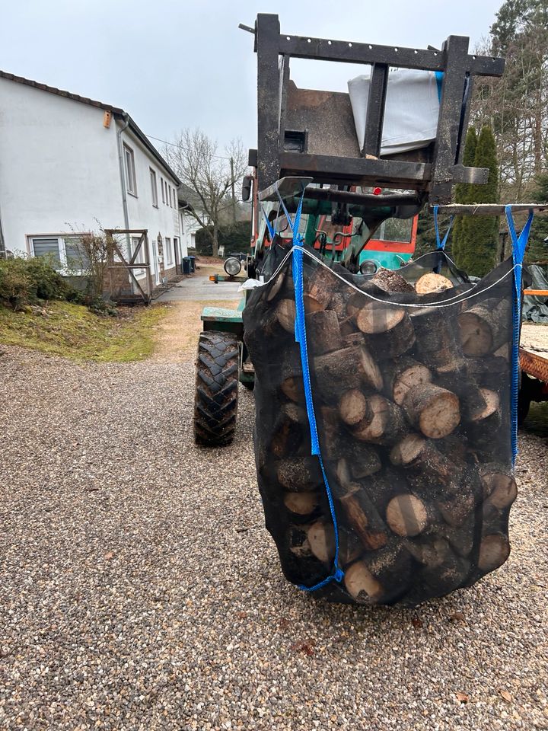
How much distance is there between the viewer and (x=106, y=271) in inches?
470

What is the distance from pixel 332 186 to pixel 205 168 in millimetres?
35372

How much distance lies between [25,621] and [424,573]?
187 centimetres

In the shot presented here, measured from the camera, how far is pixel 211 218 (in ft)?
119

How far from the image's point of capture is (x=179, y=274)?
26.2m

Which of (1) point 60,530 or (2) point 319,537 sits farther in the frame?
(1) point 60,530

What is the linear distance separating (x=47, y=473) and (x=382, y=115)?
11.6 ft

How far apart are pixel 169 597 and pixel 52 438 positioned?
108 inches

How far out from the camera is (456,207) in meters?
2.42

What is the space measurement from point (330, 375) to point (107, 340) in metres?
7.78

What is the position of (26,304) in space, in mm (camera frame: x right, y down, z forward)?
(-4543, -1110, 8703)

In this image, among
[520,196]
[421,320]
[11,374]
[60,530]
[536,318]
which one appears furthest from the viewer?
[520,196]

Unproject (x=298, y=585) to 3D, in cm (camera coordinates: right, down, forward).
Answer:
(12, 106, 228)

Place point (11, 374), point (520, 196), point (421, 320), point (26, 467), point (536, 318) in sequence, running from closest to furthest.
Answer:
1. point (421, 320)
2. point (26, 467)
3. point (11, 374)
4. point (536, 318)
5. point (520, 196)

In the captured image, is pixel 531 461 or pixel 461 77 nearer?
pixel 461 77

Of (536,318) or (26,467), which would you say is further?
(536,318)

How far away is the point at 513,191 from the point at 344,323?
19.6m

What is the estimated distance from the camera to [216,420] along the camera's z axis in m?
3.95

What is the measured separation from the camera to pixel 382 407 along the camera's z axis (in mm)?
1905

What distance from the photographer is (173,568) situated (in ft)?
8.70

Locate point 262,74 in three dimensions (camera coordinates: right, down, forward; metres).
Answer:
(-0.05, -1.24, 2.02)

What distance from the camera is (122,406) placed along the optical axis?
18.1ft

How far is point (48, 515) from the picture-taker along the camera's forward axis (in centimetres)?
321
